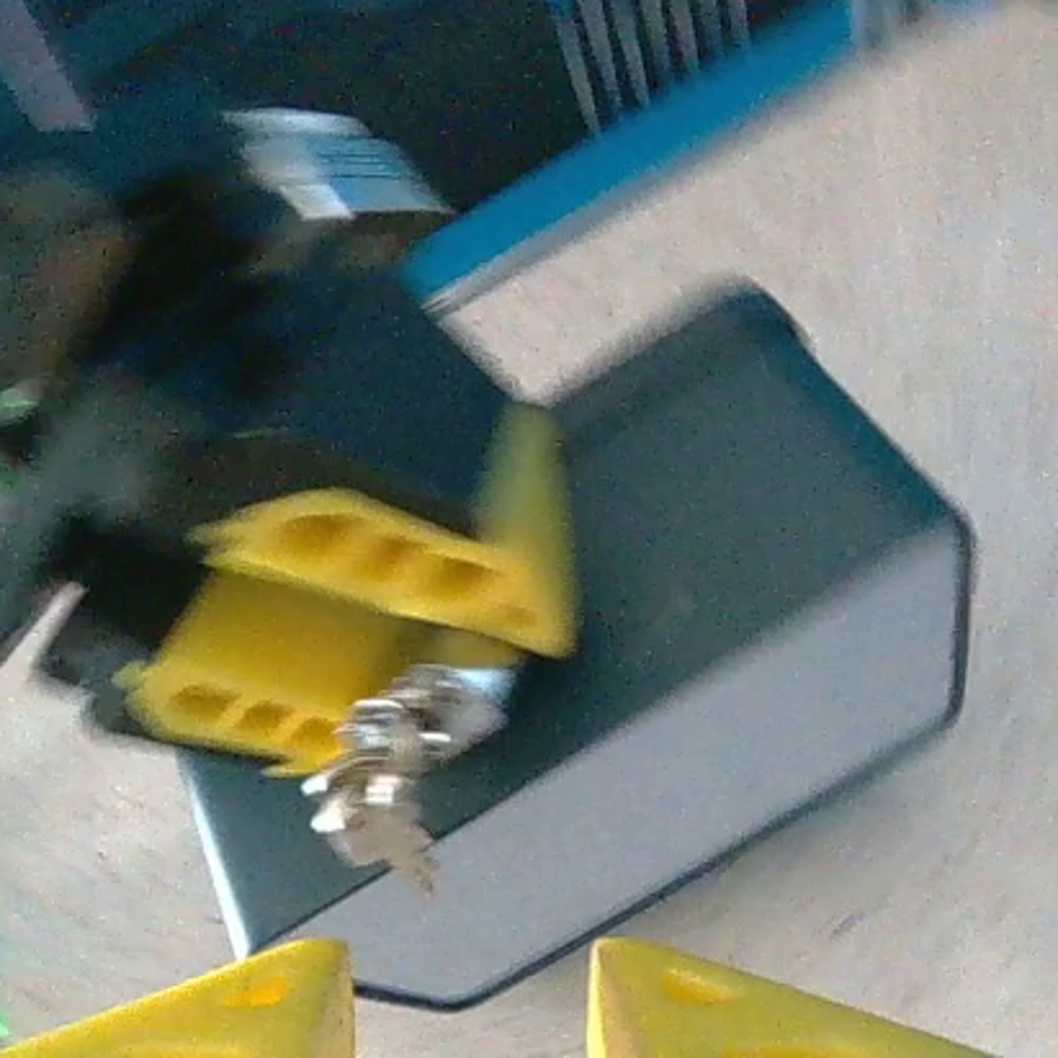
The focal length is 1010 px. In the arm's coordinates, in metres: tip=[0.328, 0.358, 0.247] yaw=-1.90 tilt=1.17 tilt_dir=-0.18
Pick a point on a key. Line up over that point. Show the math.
Key: pixel (387, 799)
Where the gripper would land: below the picture
Gap right in the picture ≈ -0.035 m
Gap up in the picture ≈ 0.055 m
Picture right, in the arm's axes = (cos(yaw), sin(yaw)) = (cos(-1.90), sin(-1.90)) = (-0.323, -0.946)
Picture up, in the arm's axes = (-sin(yaw), cos(yaw)) = (0.946, -0.323)
Move = gap right × picture right + gap up × picture up = -0.035 × (-0.323, -0.946) + 0.055 × (0.946, -0.323) = (0.063, 0.015) m
Goal = tip + move = (0.328, 0.358) + (0.063, 0.015) = (0.391, 0.373) m
Distance to move = √(0.063² + 0.015²) = 0.065 m
Lined up to begin with (within 0.02 m)? 0.065 ≥ 0.02, so no
